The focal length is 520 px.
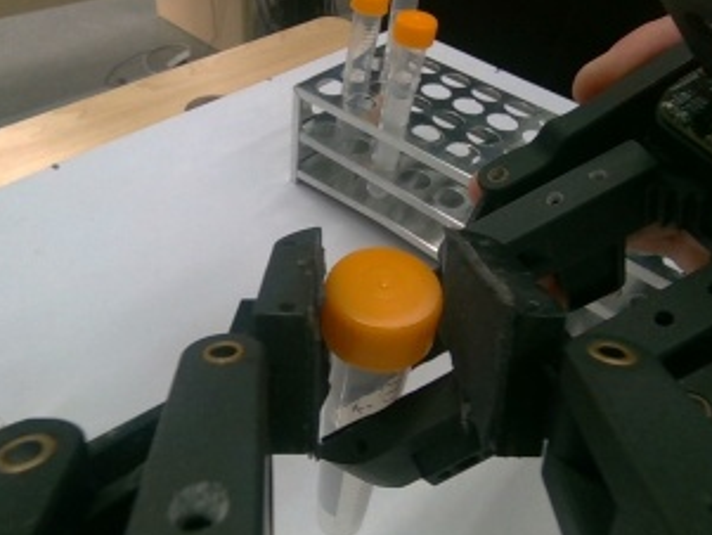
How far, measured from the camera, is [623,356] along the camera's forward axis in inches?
2.68

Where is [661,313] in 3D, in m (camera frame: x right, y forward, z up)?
(0.054, 0.093, -0.008)

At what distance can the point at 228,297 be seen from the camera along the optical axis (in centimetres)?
28.6

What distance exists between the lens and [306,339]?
76 mm

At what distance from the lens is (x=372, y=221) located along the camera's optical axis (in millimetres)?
344

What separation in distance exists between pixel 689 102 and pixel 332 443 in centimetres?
10.1

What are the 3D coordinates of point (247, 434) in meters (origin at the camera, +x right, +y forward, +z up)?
(-0.012, 0.055, -0.018)

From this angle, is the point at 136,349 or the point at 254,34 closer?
the point at 136,349

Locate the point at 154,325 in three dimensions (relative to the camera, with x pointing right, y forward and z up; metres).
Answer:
(-0.107, 0.267, -0.031)

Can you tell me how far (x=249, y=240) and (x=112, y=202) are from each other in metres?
0.10

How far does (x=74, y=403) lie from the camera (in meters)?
0.23

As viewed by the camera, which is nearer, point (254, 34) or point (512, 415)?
point (512, 415)

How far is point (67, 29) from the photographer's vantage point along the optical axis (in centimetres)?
199.0

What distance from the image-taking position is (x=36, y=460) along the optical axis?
53 mm

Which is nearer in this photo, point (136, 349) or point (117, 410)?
point (117, 410)

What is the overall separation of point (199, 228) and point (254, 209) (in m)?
0.04

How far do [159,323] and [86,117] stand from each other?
0.25m

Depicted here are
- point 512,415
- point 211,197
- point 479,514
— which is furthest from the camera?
point 211,197

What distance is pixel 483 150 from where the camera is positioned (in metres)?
0.28

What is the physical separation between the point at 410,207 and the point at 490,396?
24.1cm

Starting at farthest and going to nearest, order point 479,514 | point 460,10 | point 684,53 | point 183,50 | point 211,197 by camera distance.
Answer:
1. point 183,50
2. point 460,10
3. point 211,197
4. point 479,514
5. point 684,53

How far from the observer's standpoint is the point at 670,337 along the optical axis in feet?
0.29

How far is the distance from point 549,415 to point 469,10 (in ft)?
4.14
